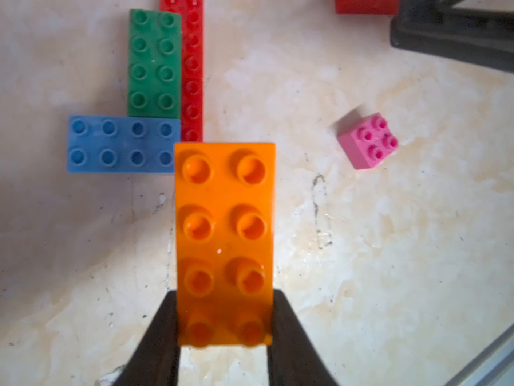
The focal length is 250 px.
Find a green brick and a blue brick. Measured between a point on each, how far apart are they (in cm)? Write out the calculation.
Green brick: at (154, 27), depth ≈ 15.3 cm
Blue brick: at (113, 144), depth ≈ 14.3 cm
Difference in the image plane ≈ 7.2 cm
Depth difference = 15.3 - 14.3 = 1.0 cm
Distance = √(difference in the image plane² + depth difference²) = √(7.2² + 1.0²) = 7.3 cm
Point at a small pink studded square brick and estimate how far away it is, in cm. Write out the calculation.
Pixel: (368, 143)
Edge pixels: (357, 123), (380, 161)
Apparent size = √((380 - 357)² + (161 - 123)²) = 44 px
Real size ≈ 3.3 cm
Distance from the camera = focal length · real size / apparent size = 250 · 3.3 / 44 = 18.8 cm
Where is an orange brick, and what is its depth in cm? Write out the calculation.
Pixel: (225, 173)
Edge pixels: (224, 143), (224, 344)
Apparent size = 344 - 143 = 201 px
Real size ≈ 5.9 cm
Distance from the camera = focal length · real size / apparent size = 250 · 5.9 / 201 = 7.3 cm
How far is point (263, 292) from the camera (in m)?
0.075
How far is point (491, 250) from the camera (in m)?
0.230
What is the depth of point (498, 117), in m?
0.242
